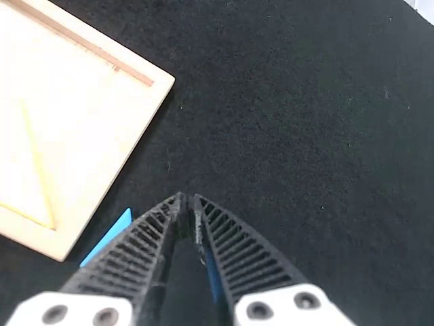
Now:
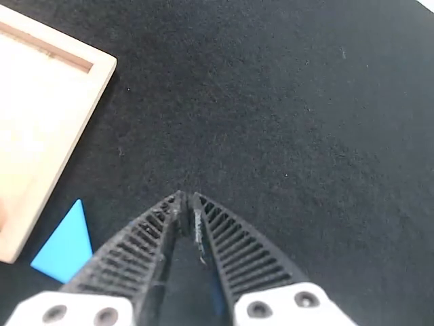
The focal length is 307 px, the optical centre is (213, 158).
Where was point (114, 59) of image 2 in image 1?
[173, 78]
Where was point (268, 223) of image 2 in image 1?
[302, 254]
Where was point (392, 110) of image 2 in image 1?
[430, 154]
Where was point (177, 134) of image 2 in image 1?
[222, 156]
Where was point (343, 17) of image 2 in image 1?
[388, 58]
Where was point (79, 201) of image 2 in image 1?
[128, 210]
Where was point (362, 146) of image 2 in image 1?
[399, 187]
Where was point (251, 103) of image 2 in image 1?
[294, 133]
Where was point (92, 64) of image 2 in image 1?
[153, 81]
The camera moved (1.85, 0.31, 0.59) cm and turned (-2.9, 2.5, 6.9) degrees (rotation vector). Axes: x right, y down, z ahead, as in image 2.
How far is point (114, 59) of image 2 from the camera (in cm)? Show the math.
In image 1: (173, 78)
Lens distortion: small
With the camera's turn undone = (173, 78) rotated by (2.9, -2.5, -6.9) degrees = (148, 67)
Shift in x = 148 - 114 = 34 px
Pixels from centre = 148 - 213 = -65 px
Depth = (focal length * move right - pixels from centre * move ahead) / shift = (307 * 1.85 - (-65) * 0.59) / 34 = (567.95 - (-38.35)) / 34 = 606.3 / 34 = 17.8 cm
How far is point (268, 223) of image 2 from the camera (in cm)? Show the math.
In image 1: (302, 254)
Lens distortion: small
With the camera's turn undone = (302, 254) rotated by (2.9, -2.5, -6.9) degrees = (296, 226)
Shift in x = 296 - 268 = 28 px
Pixels from centre = 296 - 213 = 83 px
Depth = (focal length * move right - pixels from centre * move ahead) / shift = (307 * 1.85 - 83 * 0.59) / 28 = (567.95 - 48.97) / 28 = 518.98 / 28 = 18.5 cm
